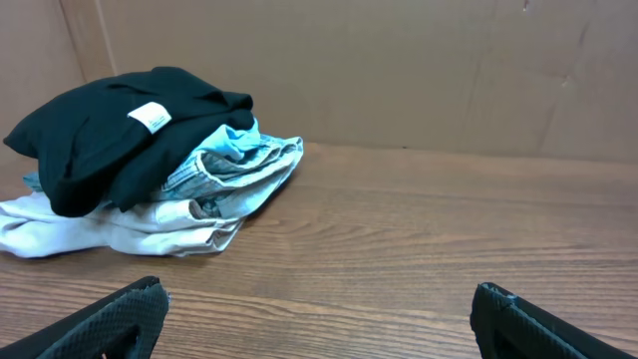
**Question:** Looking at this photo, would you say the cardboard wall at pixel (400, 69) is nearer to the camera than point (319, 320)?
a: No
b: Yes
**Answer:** a

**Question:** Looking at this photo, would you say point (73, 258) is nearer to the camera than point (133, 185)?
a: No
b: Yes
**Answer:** a

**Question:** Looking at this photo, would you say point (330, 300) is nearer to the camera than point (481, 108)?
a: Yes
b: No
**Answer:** a

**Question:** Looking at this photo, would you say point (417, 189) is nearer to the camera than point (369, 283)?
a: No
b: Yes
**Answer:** a

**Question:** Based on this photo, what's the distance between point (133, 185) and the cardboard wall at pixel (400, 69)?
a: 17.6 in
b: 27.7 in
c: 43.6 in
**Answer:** a

